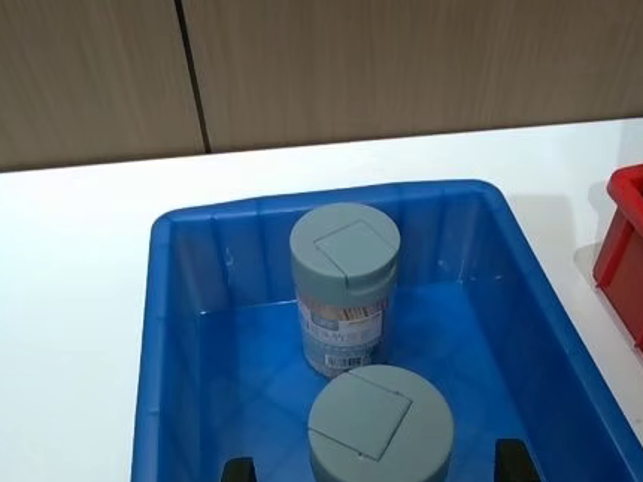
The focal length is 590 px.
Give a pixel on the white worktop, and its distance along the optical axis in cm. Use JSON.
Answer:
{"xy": [8, 314], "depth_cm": 34.1}

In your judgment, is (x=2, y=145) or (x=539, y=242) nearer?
(x=539, y=242)

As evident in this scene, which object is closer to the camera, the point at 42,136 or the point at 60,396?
the point at 60,396

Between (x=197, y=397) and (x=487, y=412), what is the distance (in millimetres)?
141

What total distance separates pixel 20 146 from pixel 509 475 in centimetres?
40.5

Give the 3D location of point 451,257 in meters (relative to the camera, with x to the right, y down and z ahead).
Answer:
(0.074, 0.009, 0.333)

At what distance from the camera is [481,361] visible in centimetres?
30.2

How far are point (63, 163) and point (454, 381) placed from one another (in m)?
0.327

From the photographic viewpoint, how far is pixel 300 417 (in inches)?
11.12

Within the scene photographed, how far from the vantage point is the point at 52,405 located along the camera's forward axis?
29.7cm

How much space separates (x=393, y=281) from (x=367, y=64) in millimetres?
224

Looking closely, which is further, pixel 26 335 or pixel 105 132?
pixel 105 132

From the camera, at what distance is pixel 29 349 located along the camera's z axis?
32.3 centimetres

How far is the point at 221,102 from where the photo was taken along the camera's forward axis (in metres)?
0.433

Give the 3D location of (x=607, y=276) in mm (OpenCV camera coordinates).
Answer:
(167, 21, 334)

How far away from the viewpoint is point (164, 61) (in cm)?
40.7

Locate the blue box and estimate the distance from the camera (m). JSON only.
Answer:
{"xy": [173, 375], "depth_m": 0.233}

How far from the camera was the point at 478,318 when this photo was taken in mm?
322

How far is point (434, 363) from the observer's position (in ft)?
0.995
